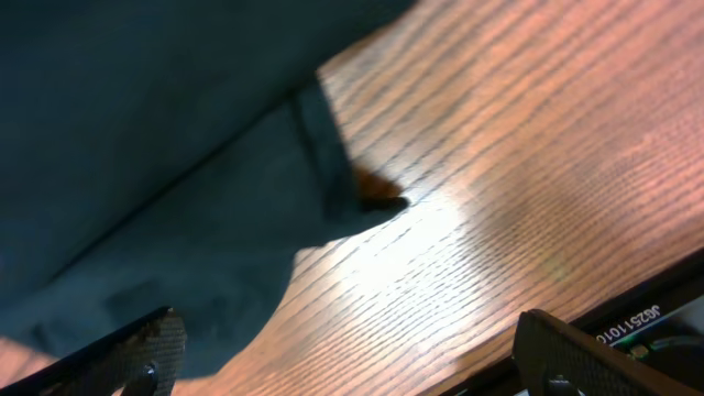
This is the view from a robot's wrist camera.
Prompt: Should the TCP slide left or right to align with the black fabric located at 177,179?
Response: left

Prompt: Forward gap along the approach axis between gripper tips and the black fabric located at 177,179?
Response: 0.099 metres

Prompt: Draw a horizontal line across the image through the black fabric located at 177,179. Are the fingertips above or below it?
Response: below

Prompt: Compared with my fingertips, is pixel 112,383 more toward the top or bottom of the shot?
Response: bottom

